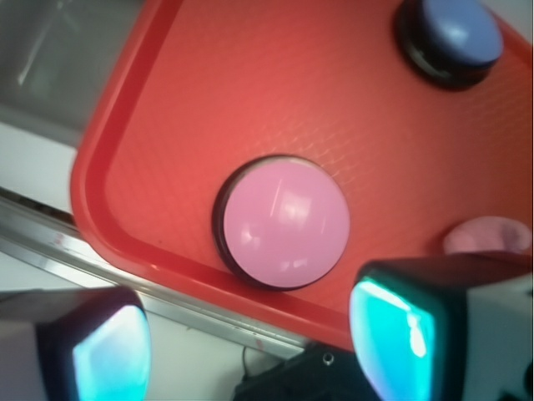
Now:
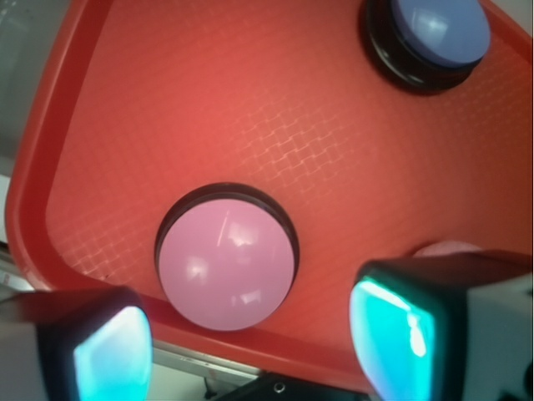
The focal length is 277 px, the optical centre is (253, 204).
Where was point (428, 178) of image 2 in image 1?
[458, 163]
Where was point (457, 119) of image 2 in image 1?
[479, 114]
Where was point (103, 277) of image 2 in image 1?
[157, 243]
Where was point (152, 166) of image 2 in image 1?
[212, 139]
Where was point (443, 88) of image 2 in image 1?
[466, 85]
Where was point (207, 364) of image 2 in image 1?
[255, 334]
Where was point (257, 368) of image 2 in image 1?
[305, 338]
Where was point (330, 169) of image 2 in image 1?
[373, 149]
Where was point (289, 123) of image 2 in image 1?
[335, 107]
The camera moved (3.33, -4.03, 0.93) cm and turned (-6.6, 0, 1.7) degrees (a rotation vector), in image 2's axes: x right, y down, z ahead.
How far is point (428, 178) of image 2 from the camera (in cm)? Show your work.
Same point in image 1: (458, 163)
Lens distortion: too large to triangulate
Depth ≈ 18.4 cm
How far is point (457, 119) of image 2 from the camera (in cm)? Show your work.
Same point in image 1: (479, 114)
Lens distortion: too large to triangulate
Depth ≈ 18.4 cm
